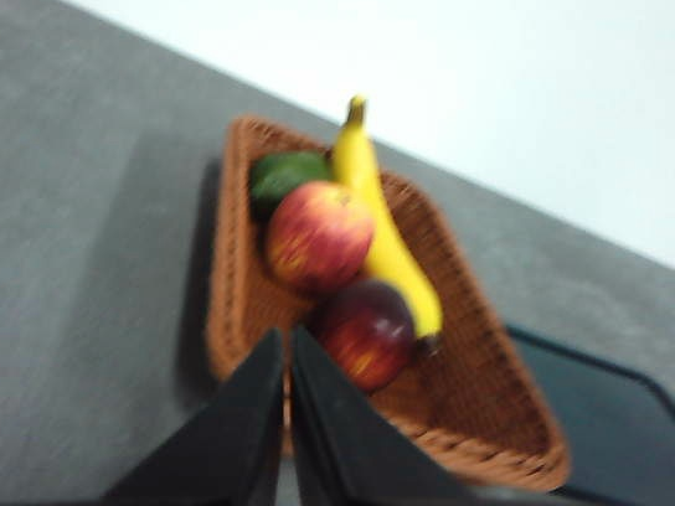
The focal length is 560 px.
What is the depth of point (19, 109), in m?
0.426
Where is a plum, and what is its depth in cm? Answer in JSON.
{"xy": [365, 334], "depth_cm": 29.6}
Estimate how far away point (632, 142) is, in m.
0.820
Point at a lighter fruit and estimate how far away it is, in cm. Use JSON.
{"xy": [318, 236], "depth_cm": 35.0}
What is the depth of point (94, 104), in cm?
49.0
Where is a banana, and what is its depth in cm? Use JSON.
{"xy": [384, 233], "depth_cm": 41.5}
